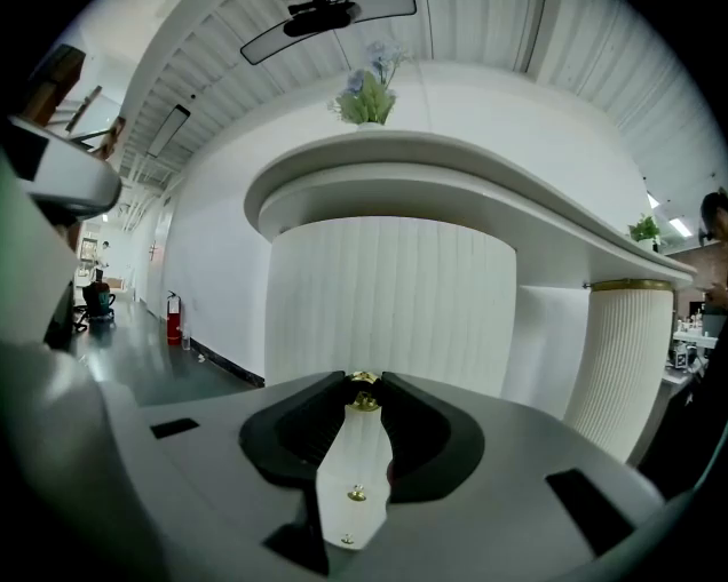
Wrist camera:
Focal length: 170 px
depth reading for the surface at x=242, y=273 (inches) = 36.8
nearest pick (the surface at x=460, y=169, the surface at x=519, y=341) = surface at x=460, y=169
range the surface at x=501, y=204 to the surface at x=464, y=190 (inches) = 1.5
front-most of the surface at x=401, y=142, the surface at x=243, y=185 = surface at x=401, y=142
the surface at x=464, y=190 depth (inches) = 4.2
the surface at x=501, y=204 distance from viewpoint (inches) = 4.3
